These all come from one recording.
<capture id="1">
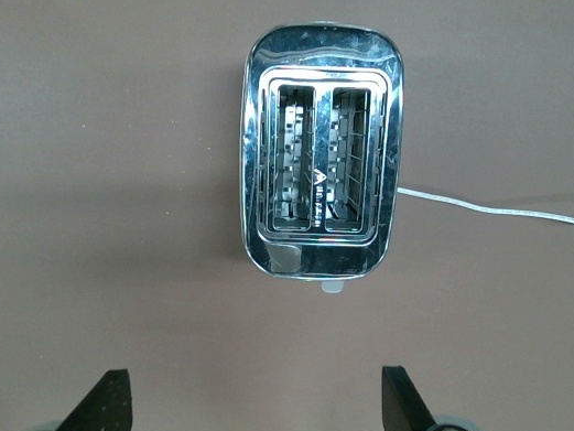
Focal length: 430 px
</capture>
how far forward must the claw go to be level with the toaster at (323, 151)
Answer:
260 millimetres
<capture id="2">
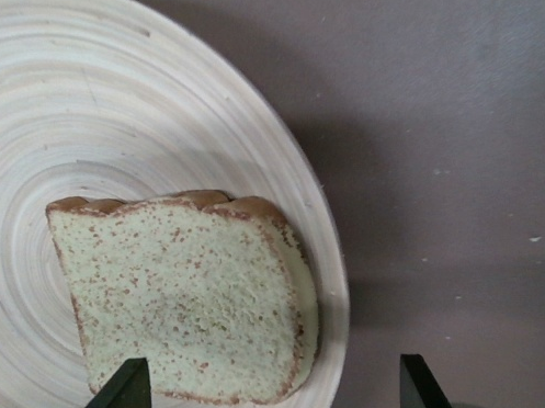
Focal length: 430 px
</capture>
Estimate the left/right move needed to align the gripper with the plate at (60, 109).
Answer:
left by 114 millimetres
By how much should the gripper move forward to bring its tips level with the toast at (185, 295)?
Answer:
55 millimetres
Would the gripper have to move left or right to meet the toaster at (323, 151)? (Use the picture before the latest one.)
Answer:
right
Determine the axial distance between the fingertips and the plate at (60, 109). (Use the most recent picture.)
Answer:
69 millimetres
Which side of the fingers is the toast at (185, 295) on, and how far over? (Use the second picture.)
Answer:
left by 49 millimetres
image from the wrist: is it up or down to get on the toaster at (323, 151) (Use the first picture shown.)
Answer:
up
